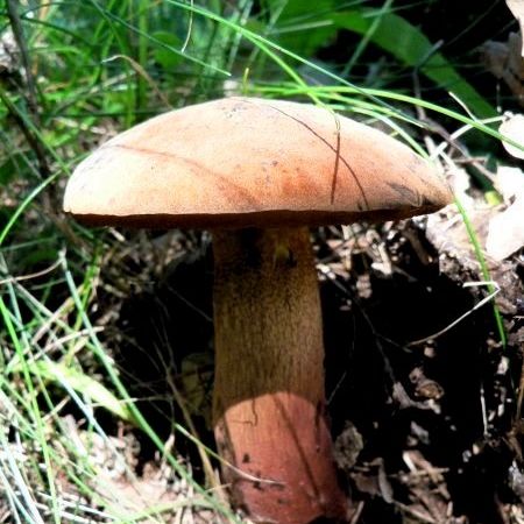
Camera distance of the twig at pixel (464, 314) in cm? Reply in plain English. Its depth is about 33.2 cm.
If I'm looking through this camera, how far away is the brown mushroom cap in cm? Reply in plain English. The depth is 27.8 cm.
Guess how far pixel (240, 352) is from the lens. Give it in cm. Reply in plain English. I'd say 33.2 cm.
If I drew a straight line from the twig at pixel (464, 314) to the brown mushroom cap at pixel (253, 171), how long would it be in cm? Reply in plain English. ~9.4 cm
